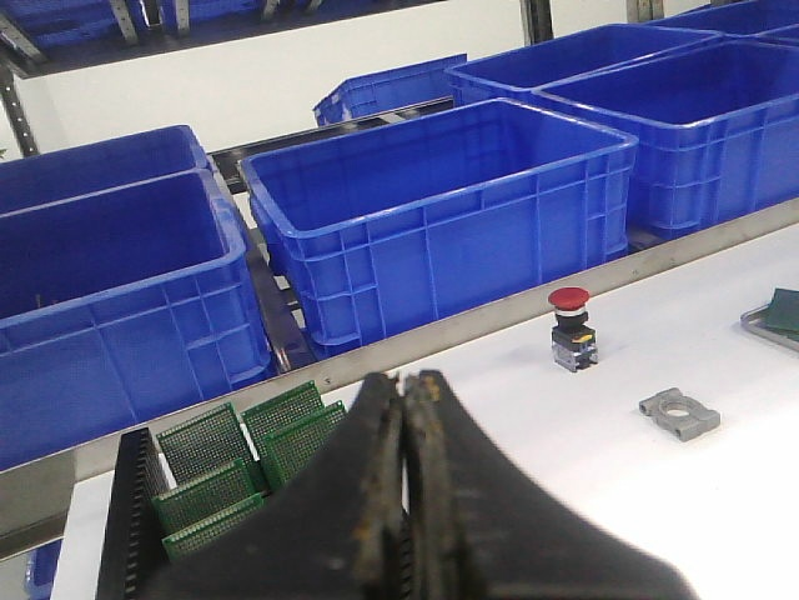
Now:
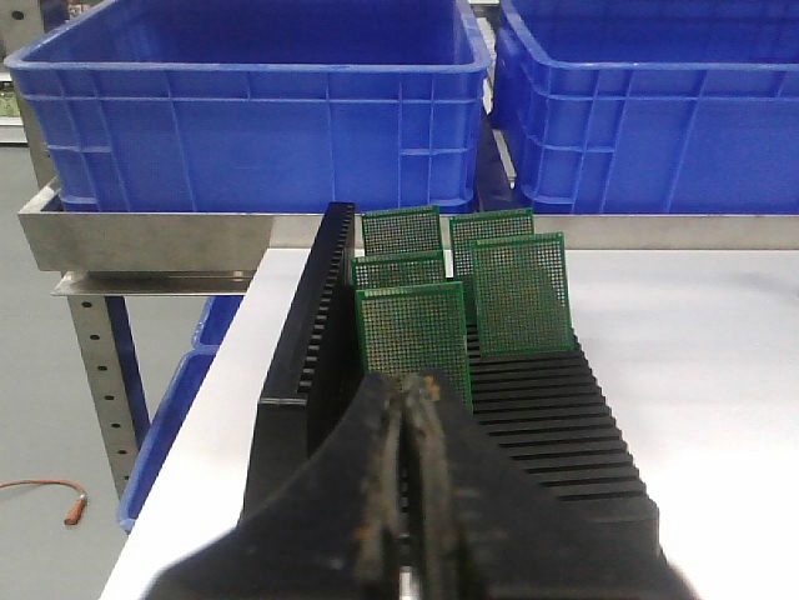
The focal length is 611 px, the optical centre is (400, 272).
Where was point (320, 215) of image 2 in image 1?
[122, 431]
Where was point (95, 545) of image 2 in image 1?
out of view
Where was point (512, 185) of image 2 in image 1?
[304, 335]
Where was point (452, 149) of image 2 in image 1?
[235, 328]
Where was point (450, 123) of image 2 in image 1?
[225, 307]
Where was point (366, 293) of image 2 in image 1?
[172, 538]
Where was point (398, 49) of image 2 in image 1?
[163, 230]
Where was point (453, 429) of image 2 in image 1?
on the gripper
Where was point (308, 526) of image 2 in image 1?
on the gripper
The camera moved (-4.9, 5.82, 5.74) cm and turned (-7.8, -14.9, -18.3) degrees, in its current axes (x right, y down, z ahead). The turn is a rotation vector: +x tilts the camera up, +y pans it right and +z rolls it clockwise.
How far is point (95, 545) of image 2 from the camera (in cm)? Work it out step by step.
Match in image 1: out of view, so can't triangulate
Depth ≈ 123.5 cm
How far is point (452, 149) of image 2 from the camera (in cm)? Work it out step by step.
Match in image 1: (235, 328)
Lens distortion: small
Without the rotation = (235, 328) rotated by (7.8, 14.9, 18.3) degrees = (399, 217)
Disparity in y = 217 - 149 = 68 px
Pixels from centre = 217 - 272 = -55 px
Depth = (focal length · move down - pixels from centre · move ahead) / disparity = (611 · 5.82 - (-55) · 5.74) / 68 = (3556.02 - (-315.7)) / 68 = 3871.72 / 68 = 56.9 cm
